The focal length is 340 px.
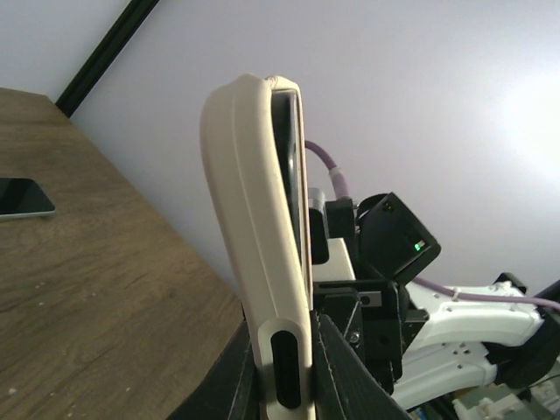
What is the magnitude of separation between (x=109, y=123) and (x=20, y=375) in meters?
0.60

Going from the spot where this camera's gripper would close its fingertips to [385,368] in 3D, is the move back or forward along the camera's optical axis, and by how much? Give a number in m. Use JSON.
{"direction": "forward", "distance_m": 0.117}

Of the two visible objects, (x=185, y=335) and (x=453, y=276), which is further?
(x=453, y=276)

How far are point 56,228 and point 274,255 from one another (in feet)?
1.80

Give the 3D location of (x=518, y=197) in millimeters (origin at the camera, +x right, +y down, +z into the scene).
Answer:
(466, -31, 672)

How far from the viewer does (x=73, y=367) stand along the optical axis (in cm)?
37.8

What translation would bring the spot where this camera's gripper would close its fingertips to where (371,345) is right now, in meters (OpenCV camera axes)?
(0.056, 0.050, 0.124)

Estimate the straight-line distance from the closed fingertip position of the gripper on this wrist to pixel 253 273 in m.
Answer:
0.04

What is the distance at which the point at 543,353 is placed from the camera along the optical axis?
0.40 metres

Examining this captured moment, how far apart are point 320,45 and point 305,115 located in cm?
14.0

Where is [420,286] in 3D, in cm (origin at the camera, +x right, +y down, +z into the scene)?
(14.9, 8.0, 37.2)

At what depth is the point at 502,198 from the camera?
678mm

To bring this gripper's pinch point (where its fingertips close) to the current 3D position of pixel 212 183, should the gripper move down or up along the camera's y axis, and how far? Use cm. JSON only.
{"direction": "up", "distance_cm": 4.0}

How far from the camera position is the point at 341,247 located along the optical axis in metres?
0.21

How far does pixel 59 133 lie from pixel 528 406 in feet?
3.74

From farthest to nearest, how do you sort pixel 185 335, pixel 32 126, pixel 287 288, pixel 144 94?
pixel 144 94 → pixel 32 126 → pixel 185 335 → pixel 287 288

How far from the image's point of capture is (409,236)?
279 millimetres

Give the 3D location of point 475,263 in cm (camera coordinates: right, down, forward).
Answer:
(40.1, 10.6, 71.0)

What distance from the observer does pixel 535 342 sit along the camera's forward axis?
40.0 cm

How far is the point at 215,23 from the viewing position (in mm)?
713

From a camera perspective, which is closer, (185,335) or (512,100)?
(185,335)

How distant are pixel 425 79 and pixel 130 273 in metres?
0.65

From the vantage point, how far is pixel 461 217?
69.9 centimetres

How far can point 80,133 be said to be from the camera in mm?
735

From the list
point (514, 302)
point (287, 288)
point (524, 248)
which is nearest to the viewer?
point (287, 288)

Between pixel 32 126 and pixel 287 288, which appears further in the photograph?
pixel 32 126

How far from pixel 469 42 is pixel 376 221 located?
55.2cm
